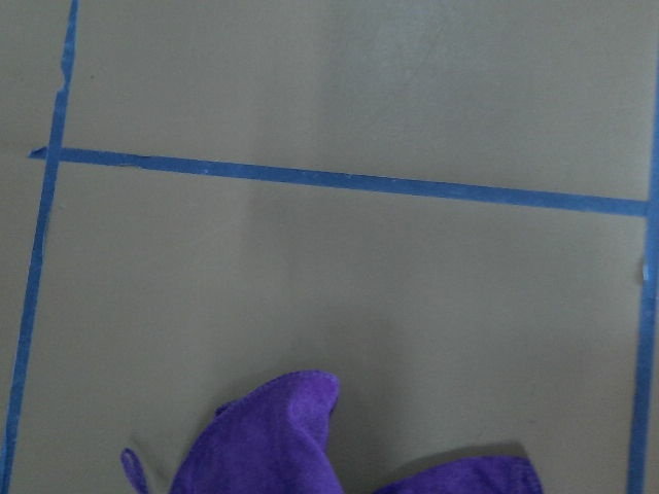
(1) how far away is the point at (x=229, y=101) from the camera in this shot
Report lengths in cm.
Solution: Approx. 32.5 centimetres
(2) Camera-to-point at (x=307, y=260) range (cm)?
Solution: Approx. 31.3 centimetres
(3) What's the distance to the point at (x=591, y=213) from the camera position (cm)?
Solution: Approx. 29.7 centimetres
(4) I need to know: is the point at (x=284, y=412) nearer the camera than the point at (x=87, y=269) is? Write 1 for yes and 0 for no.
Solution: 1
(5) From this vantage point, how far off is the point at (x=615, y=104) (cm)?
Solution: Approx. 30.0 centimetres
